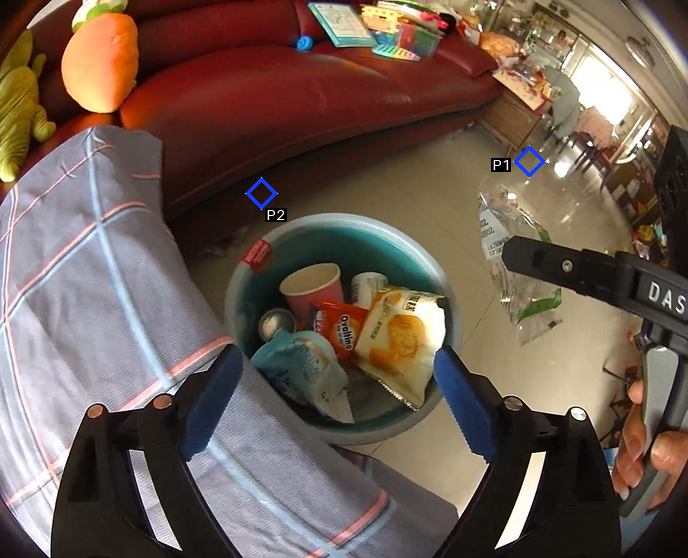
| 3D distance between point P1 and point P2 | 210.7 cm |
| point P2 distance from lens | 56.5 cm |
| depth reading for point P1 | 153.2 cm |
